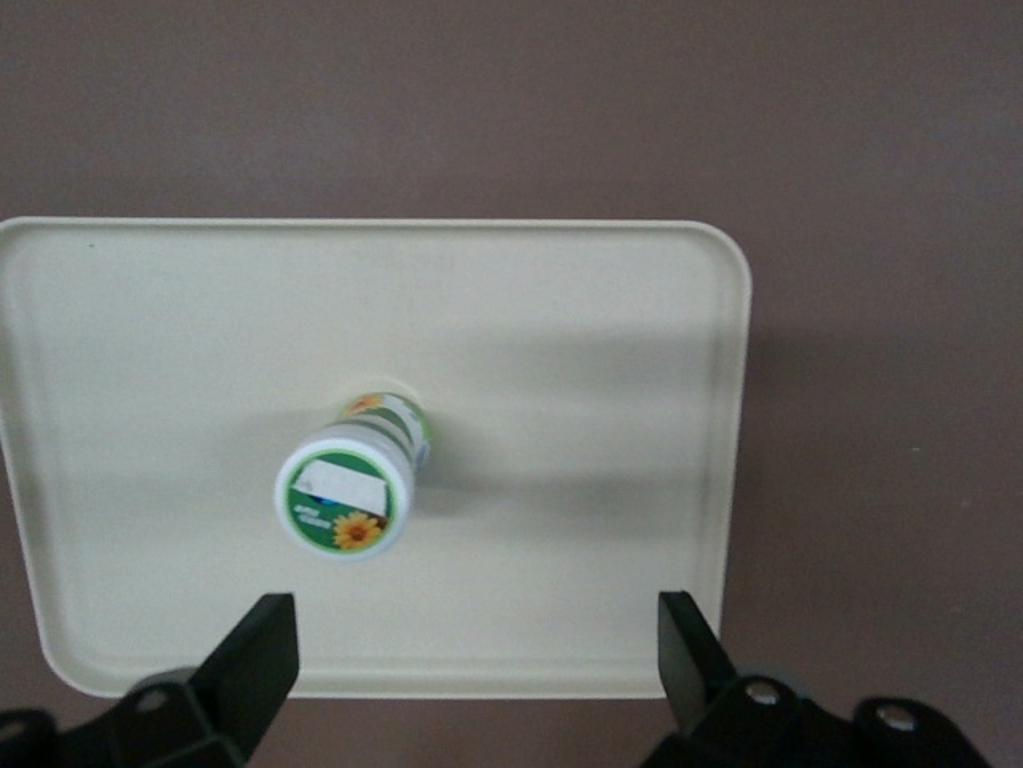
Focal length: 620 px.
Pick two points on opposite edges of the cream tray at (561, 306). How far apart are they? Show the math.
Physical size ≈ 27.1 cm
Edges: (373, 696), (375, 221)
Apparent size = sqrt((375 - 373)^2 + (696 - 221)^2) = 475 px
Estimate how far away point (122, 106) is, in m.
0.292
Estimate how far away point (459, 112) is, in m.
0.295
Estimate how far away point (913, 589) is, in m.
0.357
